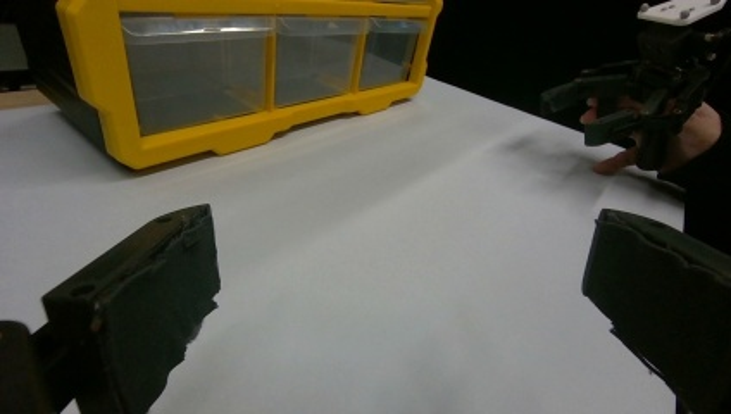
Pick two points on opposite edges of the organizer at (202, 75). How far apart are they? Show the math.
True size ≈ 41.0 cm
Opposite edges: (38, 84), (421, 84)
Size in pixels = 421 - 38 = 383 px
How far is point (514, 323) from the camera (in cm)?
22.1
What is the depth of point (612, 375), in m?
0.204
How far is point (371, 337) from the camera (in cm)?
19.5
